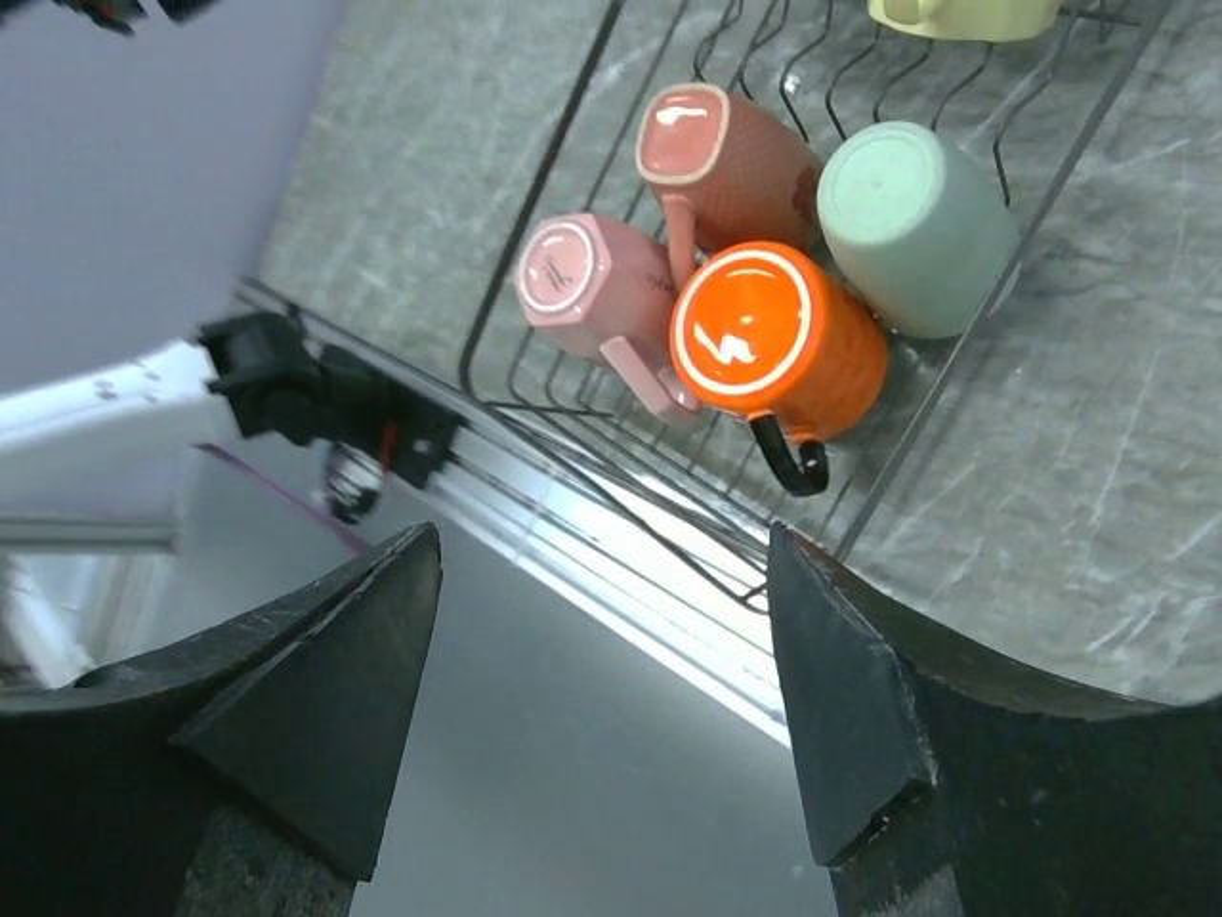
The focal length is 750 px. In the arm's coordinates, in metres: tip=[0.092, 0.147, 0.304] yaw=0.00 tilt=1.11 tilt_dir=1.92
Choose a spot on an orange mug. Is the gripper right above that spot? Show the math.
Orange mug: pixel (774, 344)
Going straight down, the gripper lands at: (944, 549)
Offset right in the picture: about -0.045 m
Offset up in the picture: about 0.092 m
Picture right, in the arm's axes = (cos(yaw), sin(yaw)) = (cos(0.00), sin(0.00)) = (1.000, 0.000)
Picture up, in the arm's axes = (-sin(yaw), cos(yaw)) = (0.000, 1.000)
Move = offset right * picture right + offset up * picture up = -0.045 * (1.000, 0.000) + 0.092 * (0.000, 1.000) = (-0.045, 0.092) m
Target = tip + move = (0.092, 0.147) + (-0.045, 0.092) = (0.047, 0.239) m
Length of the move = sqrt((-0.045)^2 + 0.092^2) = 0.102 m
Lined up (within 0.02 m)? 0.102 >= 0.02, so no
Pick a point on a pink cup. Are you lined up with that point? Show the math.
Pink cup: pixel (592, 281)
Going straight down, the gripper lands at: (944, 549)
Offset right in the picture: about -0.127 m
Offset up in the picture: about 0.130 m
Picture right, in the arm's axes = (cos(yaw), sin(yaw)) = (cos(0.00), sin(0.00)) = (1.000, 0.000)
Picture up, in the arm's axes = (-sin(yaw), cos(yaw)) = (0.000, 1.000)
Move = offset right * picture right + offset up * picture up = -0.127 * (1.000, 0.000) + 0.130 * (0.000, 1.000) = (-0.127, 0.130) m
Target = tip + move = (0.092, 0.147) + (-0.127, 0.130) = (-0.035, 0.277) m
Length of the move = sqrt((-0.127)^2 + 0.130^2) = 0.182 m
Lined up (within 0.02 m)? 0.182 >= 0.02, so no
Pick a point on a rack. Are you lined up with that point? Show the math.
Rack: pixel (816, 62)
Going straight down, the gripper lands at: (944, 549)
Offset right in the picture: about -0.060 m
Offset up in the picture: about 0.302 m
Picture right, in the arm's axes = (cos(yaw), sin(yaw)) = (cos(0.00), sin(0.00)) = (1.000, 0.000)
Picture up, in the arm's axes = (-sin(yaw), cos(yaw)) = (0.000, 1.000)
Move = offset right * picture right + offset up * picture up = -0.060 * (1.000, 0.000) + 0.302 * (0.000, 1.000) = (-0.060, 0.302) m
Target = tip + move = (0.092, 0.147) + (-0.060, 0.302) = (0.032, 0.449) m
Length of the move = sqrt((-0.060)^2 + 0.302^2) = 0.308 m
Lined up (within 0.02 m)? 0.308 >= 0.02, so no
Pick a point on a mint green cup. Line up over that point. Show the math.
Mint green cup: pixel (919, 224)
Going straight down, the gripper lands at: (944, 549)
Offset right in the picture: about 0.024 m (measured in the arm's xy plane; from this camera angle, the point appears left of the landing spot)
Offset up in the picture: about 0.125 m
Picture right, in the arm's axes = (cos(yaw), sin(yaw)) = (cos(0.00), sin(0.00)) = (1.000, 0.000)
Picture up, in the arm's axes = (-sin(yaw), cos(yaw)) = (0.000, 1.000)
Move = offset right * picture right + offset up * picture up = 0.024 * (1.000, 0.000) + 0.125 * (0.000, 1.000) = (0.024, 0.125) m
Target = tip + move = (0.092, 0.147) + (0.024, 0.125) = (0.116, 0.272) m
Length of the move = sqrt(0.024^2 + 0.125^2) = 0.127 m
Lined up before the move (within 0.02 m)? 0.127 >= 0.02, so no
